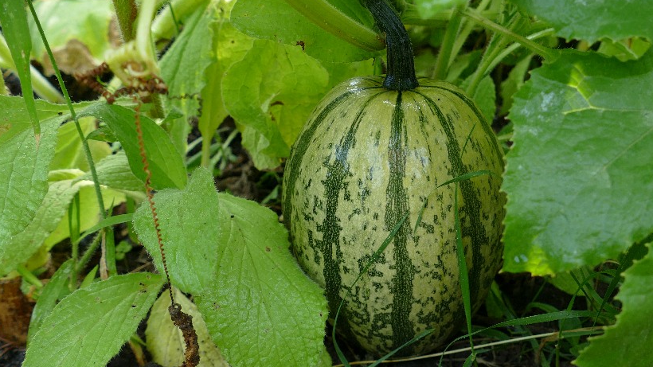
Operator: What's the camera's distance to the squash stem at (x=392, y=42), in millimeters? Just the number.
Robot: 557
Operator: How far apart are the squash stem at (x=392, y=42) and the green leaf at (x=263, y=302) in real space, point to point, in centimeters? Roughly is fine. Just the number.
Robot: 16
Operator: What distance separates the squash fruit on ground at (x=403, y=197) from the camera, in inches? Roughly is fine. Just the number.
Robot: 21
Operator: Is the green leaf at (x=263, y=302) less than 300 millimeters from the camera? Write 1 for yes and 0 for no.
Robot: 0
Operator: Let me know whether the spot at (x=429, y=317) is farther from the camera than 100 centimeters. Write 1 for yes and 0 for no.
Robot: 0
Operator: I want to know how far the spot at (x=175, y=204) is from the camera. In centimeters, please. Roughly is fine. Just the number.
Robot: 50
